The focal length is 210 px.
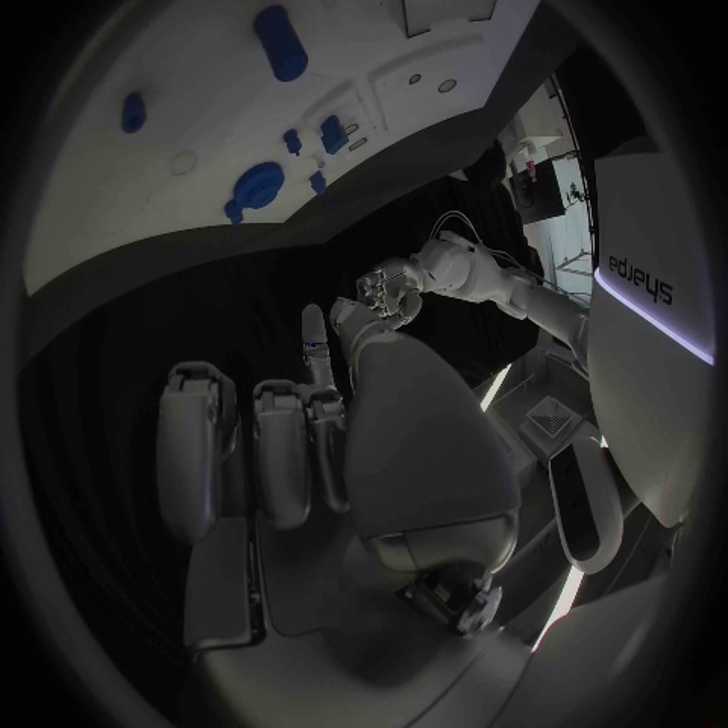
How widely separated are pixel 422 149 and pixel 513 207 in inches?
51.89

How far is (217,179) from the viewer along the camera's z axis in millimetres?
137

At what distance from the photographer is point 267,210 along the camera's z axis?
0.859 feet

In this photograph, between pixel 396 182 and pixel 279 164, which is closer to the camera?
pixel 279 164

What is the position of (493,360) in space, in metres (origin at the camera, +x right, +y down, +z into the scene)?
(0.941, -0.018, 1.246)

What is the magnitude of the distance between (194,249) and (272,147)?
0.551 ft

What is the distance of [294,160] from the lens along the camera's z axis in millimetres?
184

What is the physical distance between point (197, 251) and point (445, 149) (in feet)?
1.561

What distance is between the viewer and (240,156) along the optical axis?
13.1cm

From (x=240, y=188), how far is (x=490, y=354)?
1476 mm

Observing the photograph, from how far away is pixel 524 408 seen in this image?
8.120 ft

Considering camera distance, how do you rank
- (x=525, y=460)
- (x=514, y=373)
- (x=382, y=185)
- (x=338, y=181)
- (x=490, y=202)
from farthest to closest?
1. (x=514, y=373)
2. (x=525, y=460)
3. (x=490, y=202)
4. (x=382, y=185)
5. (x=338, y=181)

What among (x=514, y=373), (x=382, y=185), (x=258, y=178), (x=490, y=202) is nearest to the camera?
(x=258, y=178)

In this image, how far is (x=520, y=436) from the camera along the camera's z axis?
2.197 meters

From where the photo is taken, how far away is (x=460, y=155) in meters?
0.361

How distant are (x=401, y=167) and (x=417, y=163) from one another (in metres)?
0.044

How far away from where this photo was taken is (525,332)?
4.145ft

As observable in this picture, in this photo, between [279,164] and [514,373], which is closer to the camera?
[279,164]

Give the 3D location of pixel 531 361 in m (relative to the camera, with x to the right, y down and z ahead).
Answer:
(2.918, -0.022, 2.727)

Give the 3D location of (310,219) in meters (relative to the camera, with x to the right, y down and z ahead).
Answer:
(-0.110, -0.263, 0.416)

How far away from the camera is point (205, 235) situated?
8.19 inches

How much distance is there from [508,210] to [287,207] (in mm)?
1476

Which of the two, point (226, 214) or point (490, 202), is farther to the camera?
point (490, 202)
